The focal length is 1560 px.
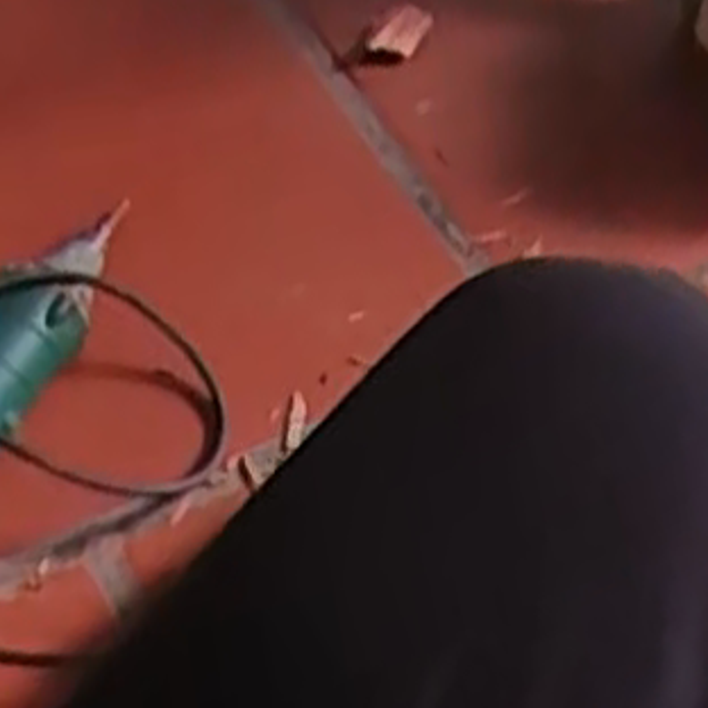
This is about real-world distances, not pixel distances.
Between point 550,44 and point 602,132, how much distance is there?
2.77 inches

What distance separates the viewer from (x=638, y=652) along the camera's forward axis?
33.9 centimetres

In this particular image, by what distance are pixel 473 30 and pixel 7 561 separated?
1.519ft

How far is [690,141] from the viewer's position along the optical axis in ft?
3.49

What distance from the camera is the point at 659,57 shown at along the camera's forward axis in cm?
102.7

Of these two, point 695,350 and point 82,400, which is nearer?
point 695,350

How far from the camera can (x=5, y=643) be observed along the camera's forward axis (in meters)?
0.75

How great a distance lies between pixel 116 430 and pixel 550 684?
0.53 metres

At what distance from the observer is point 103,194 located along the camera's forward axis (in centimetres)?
87.3

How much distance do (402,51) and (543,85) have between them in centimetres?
9.6

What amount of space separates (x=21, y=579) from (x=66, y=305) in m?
0.14

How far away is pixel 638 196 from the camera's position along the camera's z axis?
107.6cm

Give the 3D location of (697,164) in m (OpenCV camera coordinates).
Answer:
(0.237, -0.131, 1.073)

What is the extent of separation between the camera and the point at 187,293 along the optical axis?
90.1 centimetres

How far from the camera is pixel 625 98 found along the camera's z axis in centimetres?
103.1

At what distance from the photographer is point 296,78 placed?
3.051 ft

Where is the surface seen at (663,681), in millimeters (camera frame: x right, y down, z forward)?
(69, 73, 341)

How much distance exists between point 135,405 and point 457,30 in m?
0.35

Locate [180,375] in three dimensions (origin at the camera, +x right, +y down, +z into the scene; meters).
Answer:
(-0.091, 0.012, 0.841)
